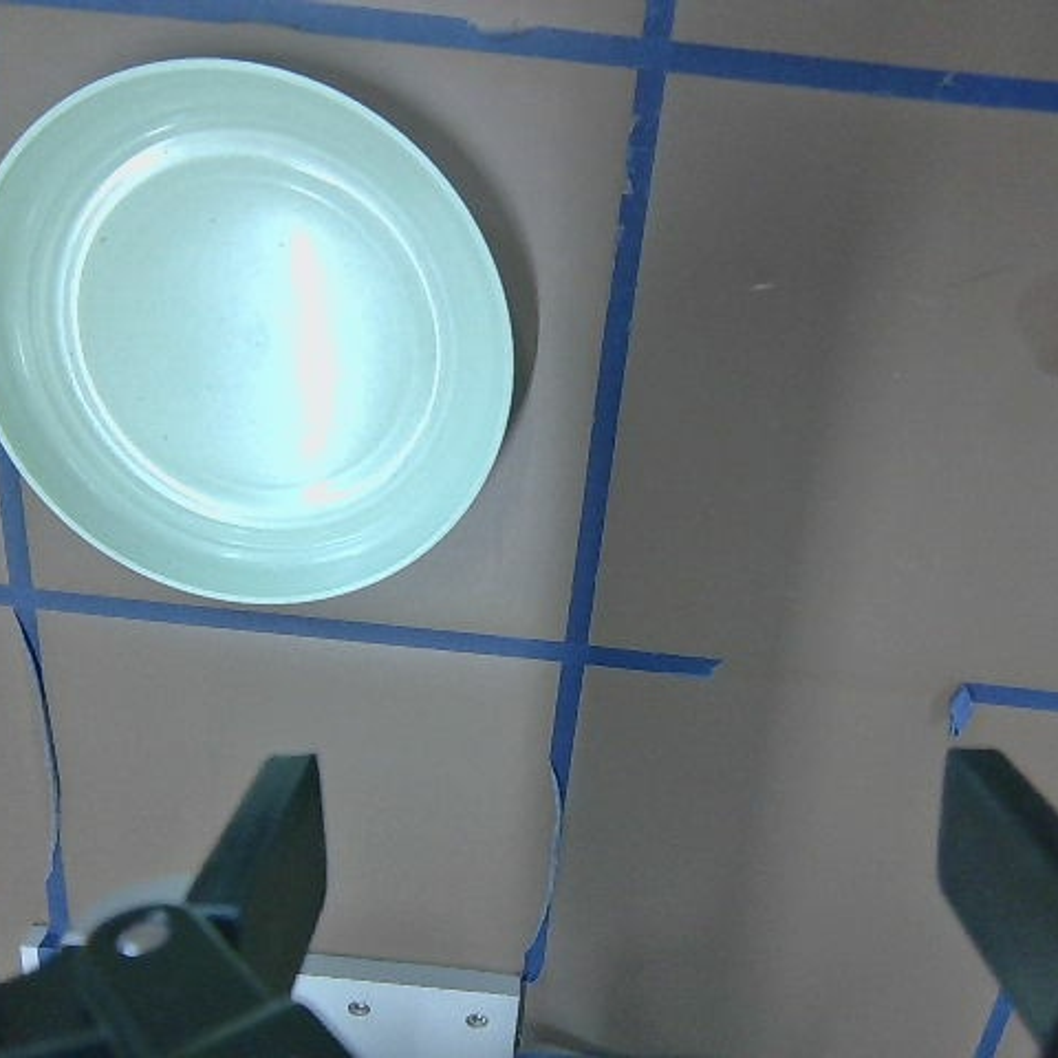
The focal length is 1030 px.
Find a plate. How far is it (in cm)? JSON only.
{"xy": [241, 340], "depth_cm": 38.3}
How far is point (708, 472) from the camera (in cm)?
40.6
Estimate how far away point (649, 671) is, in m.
0.444
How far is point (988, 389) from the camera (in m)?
0.390
